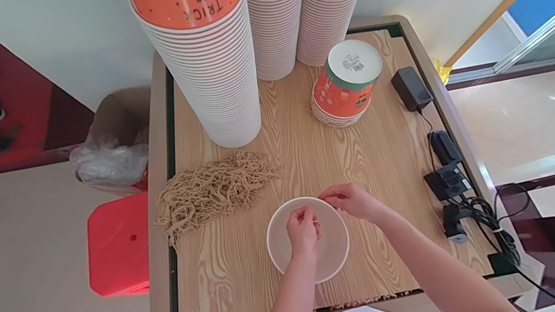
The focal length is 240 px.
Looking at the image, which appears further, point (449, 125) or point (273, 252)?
point (449, 125)

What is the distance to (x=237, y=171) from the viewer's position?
0.59m

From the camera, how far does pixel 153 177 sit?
66.4 cm

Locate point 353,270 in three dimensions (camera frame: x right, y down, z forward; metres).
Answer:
(0.187, 0.282, 0.583)

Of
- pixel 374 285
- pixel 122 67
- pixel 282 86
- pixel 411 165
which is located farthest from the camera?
pixel 122 67

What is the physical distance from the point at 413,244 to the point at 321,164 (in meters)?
0.32

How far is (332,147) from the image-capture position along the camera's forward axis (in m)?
0.70

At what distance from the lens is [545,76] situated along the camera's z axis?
5.139 feet

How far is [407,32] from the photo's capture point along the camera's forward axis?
85.3 cm

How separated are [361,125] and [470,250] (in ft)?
1.38

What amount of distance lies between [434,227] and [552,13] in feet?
7.09

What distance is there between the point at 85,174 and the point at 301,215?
2.597ft

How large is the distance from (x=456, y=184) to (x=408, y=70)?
35.5cm

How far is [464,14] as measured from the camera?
46.96 inches

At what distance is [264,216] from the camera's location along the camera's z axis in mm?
626

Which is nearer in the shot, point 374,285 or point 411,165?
point 374,285

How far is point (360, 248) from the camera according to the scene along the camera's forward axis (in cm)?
59.8

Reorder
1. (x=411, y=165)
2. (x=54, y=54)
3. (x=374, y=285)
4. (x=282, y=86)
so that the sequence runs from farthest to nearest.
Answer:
(x=54, y=54) → (x=282, y=86) → (x=411, y=165) → (x=374, y=285)

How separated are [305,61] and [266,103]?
0.661 ft

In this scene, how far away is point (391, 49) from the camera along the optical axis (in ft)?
2.70

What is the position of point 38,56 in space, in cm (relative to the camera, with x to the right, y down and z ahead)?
(-83.4, -34.8, 83.2)

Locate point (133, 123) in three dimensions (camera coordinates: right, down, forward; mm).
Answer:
(-703, -159, 1159)

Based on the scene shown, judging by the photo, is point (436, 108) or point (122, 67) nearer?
point (436, 108)
